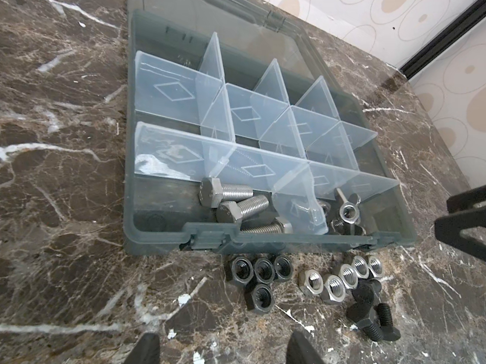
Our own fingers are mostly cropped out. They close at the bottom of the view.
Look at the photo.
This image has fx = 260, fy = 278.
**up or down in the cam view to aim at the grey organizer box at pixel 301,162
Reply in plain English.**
Go up to aim at the grey organizer box at pixel 301,162.

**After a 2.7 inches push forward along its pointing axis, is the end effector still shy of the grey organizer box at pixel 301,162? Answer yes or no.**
Yes.

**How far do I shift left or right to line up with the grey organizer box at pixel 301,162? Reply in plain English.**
2.8 inches right.

